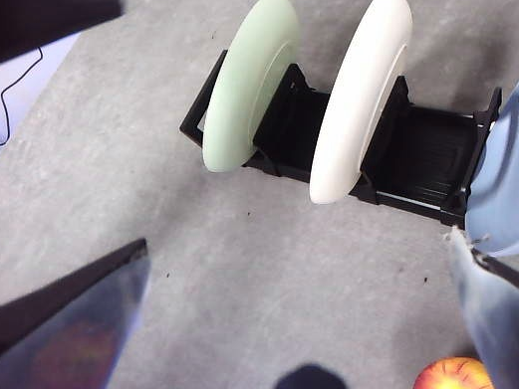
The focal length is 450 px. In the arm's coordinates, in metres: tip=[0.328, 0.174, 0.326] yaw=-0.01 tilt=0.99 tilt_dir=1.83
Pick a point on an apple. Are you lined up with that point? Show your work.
Apple: at (455, 384)
Where the gripper would land, going straight down: (427, 373)
Offset right in the picture ≈ 0.019 m
Offset up in the picture ≈ -0.008 m
Picture right, in the arm's axes = (cos(yaw), sin(yaw)) = (cos(-0.01), sin(-0.01)) = (1.000, -0.010)
Picture up, in the arm's axes = (-sin(yaw), cos(yaw)) = (0.010, 1.000)
Move = offset right × picture right + offset up × picture up = 0.019 × (1.000, -0.010) + (-0.008) × (0.010, 1.000) = (0.019, -0.008) m
Target = tip + move = (0.328, 0.174) + (0.019, -0.008) = (0.347, 0.166) m
Length of the move = √(0.019² + (-0.008)²) = 0.021 m
Lined up (within 0.02 m)? 0.021 ≥ 0.02, so no
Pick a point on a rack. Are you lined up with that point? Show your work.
Rack: at (425, 161)
Where the gripper would land, going straight down: (427, 373)
Offset right in the picture ≈ 0.021 m
Offset up in the picture ≈ 0.202 m
Picture right, in the arm's axes = (cos(yaw), sin(yaw)) = (cos(-0.01), sin(-0.01)) = (1.000, -0.010)
Picture up, in the arm's axes = (-sin(yaw), cos(yaw)) = (0.010, 1.000)
Move = offset right × picture right + offset up × picture up = 0.021 × (1.000, -0.010) + 0.202 × (0.010, 1.000) = (0.023, 0.202) m
Target = tip + move = (0.328, 0.174) + (0.023, 0.202) = (0.351, 0.376) m
Length of the move = √(0.023² + 0.202²) = 0.203 m
Lined up (within 0.02 m)? 0.203 ≥ 0.02, so no
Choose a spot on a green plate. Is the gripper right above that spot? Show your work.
Green plate: at (251, 77)
Where the gripper would land, going straight down: (427, 373)
Offset right in the picture ≈ -0.105 m
Offset up in the picture ≈ 0.230 m
Picture right, in the arm's axes = (cos(yaw), sin(yaw)) = (cos(-0.01), sin(-0.01)) = (1.000, -0.010)
Picture up, in the arm's axes = (-sin(yaw), cos(yaw)) = (0.010, 1.000)
Move = offset right × picture right + offset up × picture up = -0.105 × (1.000, -0.010) + 0.230 × (0.010, 1.000) = (-0.103, 0.231) m
Target = tip + move = (0.328, 0.174) + (-0.103, 0.231) = (0.225, 0.405) m
Length of the move = √((-0.103)² + 0.231²) = 0.253 m
Lined up (within 0.02 m)? 0.253 ≥ 0.02, so no
